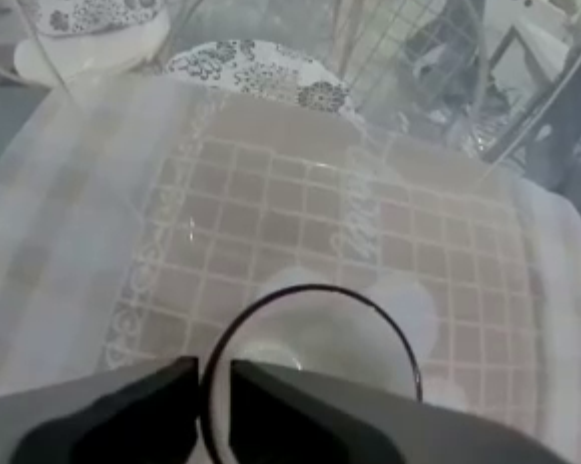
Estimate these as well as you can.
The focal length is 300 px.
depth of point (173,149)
9.4 in
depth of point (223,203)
9.1 in
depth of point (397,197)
10.7 in
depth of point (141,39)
21.9 in
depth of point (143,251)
7.9 in
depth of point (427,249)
10.1 in
